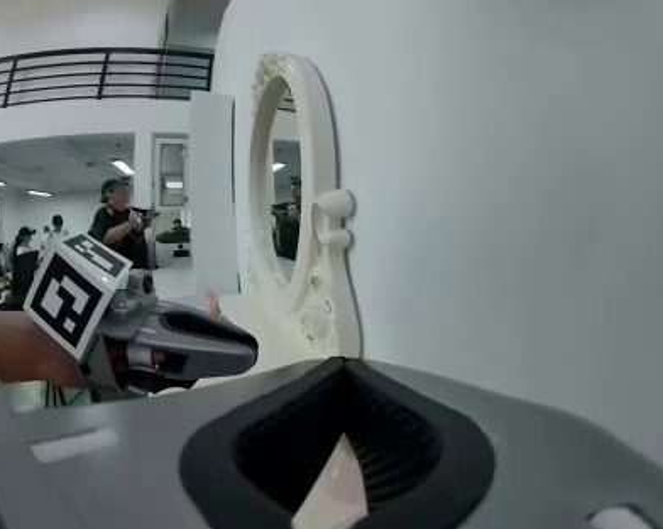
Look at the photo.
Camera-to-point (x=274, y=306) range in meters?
Approximately 0.711 meters

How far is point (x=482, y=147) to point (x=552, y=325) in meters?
Approximately 0.169 meters

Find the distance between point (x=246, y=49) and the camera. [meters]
Approximately 1.000 meters

